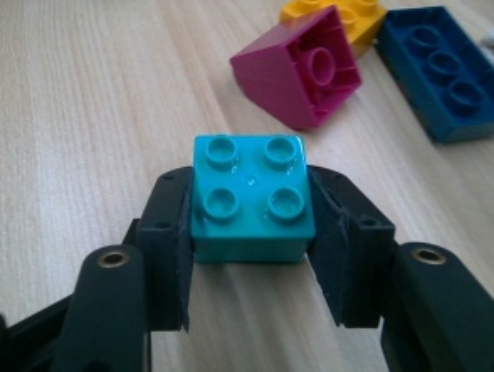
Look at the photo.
breadth of the dark blue flat brick at (452, 74) (millimetres) = 35
the magenta brick at (301, 66) depth (millimetres) = 126
farther from viewpoint the teal four-stud brick at (251, 197) vs the dark blue flat brick at (452, 74) = dark blue flat brick
the dark blue flat brick at (452, 74) longest dimension (millimetres) = 65
